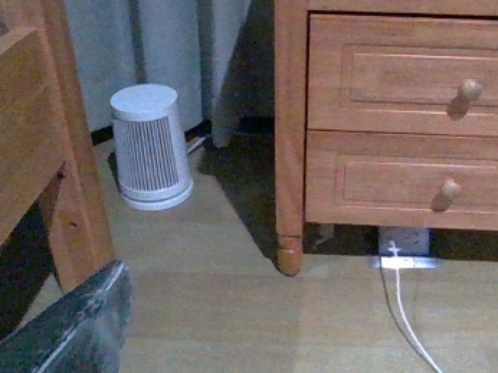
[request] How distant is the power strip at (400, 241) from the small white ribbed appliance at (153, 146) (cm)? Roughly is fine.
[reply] 44 centimetres
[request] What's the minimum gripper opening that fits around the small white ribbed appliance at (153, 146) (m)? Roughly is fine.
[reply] 0.12 metres
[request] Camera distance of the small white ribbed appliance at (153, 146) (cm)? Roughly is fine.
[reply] 97 centimetres
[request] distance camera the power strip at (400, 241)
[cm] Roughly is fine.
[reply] 90 centimetres
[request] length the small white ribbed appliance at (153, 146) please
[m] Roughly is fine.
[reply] 0.22 metres
